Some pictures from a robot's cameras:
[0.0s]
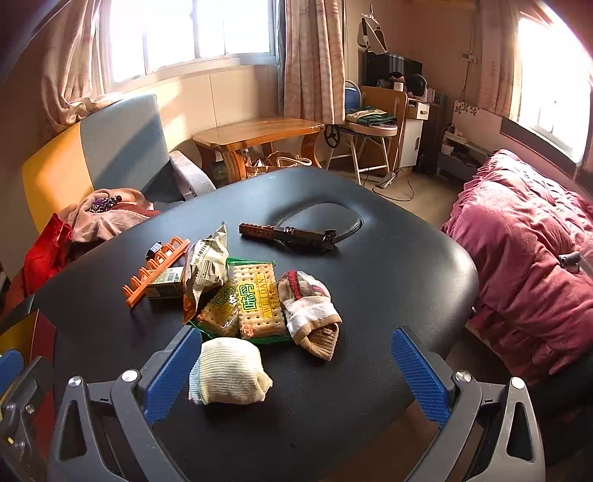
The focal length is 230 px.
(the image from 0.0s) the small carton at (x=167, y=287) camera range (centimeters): 27
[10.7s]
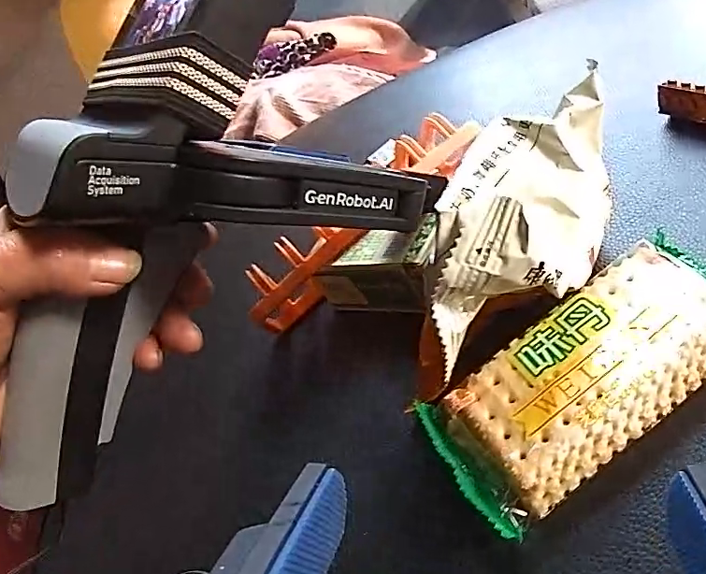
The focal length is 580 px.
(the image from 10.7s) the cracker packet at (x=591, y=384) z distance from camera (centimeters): 15
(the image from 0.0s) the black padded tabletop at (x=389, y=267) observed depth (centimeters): 32
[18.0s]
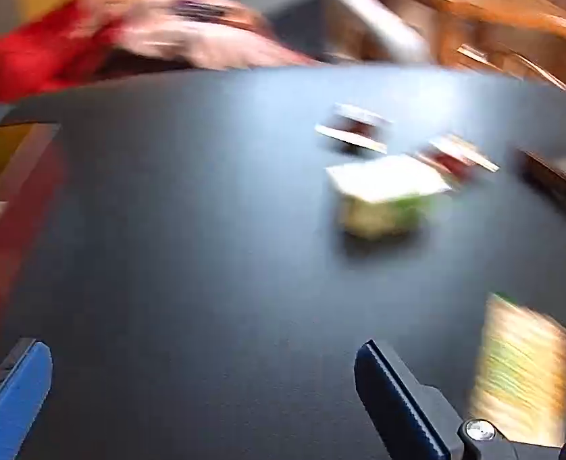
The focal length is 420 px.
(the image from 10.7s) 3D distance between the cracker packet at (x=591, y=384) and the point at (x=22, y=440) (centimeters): 18
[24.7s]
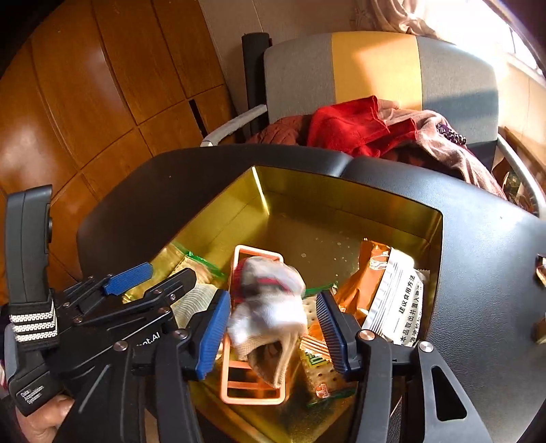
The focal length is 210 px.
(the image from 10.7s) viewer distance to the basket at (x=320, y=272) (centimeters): 26
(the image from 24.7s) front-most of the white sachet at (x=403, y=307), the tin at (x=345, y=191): white sachet
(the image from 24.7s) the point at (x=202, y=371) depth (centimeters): 6
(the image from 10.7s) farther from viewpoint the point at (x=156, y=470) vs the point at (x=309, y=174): point at (x=156, y=470)
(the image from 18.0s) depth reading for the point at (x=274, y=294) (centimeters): 25
